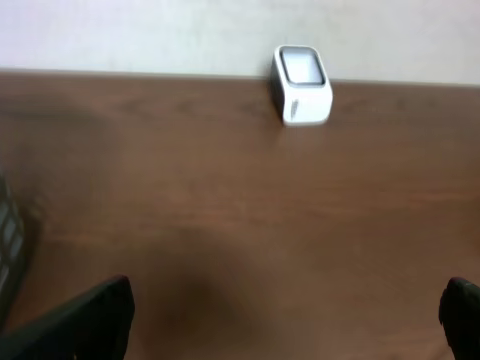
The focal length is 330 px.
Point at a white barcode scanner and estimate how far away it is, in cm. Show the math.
Location: (300, 85)
Opposite edges: (302, 46), (302, 124)
Size in pixels = 124 − 46 = 78 px
True size ≈ 13.8 cm
Depth = focal length × true size ÷ size in pixels = 330 × 13.8 ÷ 78 = 58.4 cm
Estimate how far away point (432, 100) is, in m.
0.722
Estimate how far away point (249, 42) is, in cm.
59.5
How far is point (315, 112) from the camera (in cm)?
55.8
